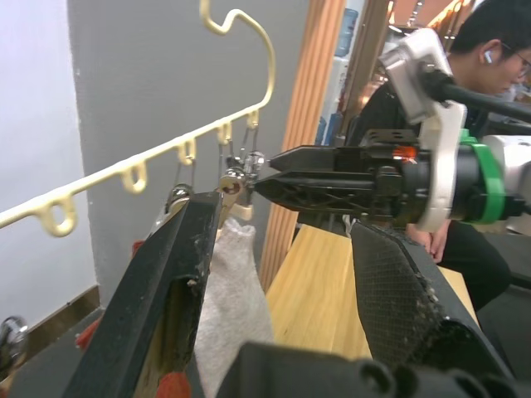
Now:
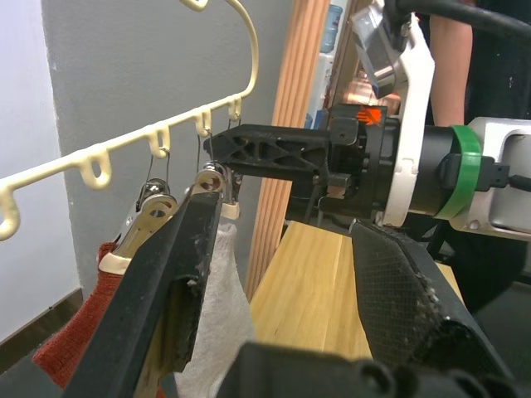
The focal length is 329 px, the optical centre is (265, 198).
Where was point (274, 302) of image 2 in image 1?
[284, 303]
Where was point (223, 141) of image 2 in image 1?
moved
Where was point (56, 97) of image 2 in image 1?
[79, 101]
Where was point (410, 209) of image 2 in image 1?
moved
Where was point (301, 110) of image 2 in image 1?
[315, 117]
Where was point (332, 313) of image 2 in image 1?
[341, 315]
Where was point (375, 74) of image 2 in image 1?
moved
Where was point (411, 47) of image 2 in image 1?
moved
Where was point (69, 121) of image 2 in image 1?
[90, 124]
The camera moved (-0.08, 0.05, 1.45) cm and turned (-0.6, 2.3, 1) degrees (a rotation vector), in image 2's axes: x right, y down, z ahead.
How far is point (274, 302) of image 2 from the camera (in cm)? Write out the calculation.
Match in image 1: (284, 303)
Lens distortion: small
Without the rotation = (284, 303) rotated by (0.6, -2.3, -1) degrees = (273, 299)
Parallax in y = 299 - 302 = -3 px, too small to triangulate
Estimated depth: about 43.9 cm
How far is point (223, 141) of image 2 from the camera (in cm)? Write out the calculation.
Match in image 1: it moved, so can't triangulate
Estimated depth: about 15.5 cm
